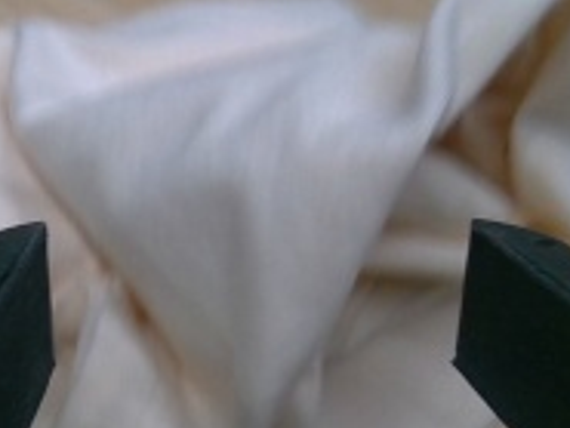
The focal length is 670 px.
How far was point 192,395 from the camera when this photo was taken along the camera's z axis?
0.522 ft

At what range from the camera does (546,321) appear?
83 millimetres

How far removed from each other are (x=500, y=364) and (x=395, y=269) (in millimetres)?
110

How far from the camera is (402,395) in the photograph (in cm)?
18.9

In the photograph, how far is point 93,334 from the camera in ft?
0.531

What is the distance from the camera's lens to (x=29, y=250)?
8.5 centimetres

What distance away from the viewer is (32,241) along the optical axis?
0.087 metres

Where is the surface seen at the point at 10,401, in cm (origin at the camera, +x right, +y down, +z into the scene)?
(-3.3, 2.3, 7.6)

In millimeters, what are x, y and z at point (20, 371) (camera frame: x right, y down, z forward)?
(-33, 20, 79)

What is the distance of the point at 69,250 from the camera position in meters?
0.179

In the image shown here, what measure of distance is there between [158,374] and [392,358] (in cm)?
7.1

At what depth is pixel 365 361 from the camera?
0.193 meters

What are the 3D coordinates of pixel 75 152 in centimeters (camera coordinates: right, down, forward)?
(-5.9, -1.7, 18.1)

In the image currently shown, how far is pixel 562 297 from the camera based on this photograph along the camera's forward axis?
0.080 m
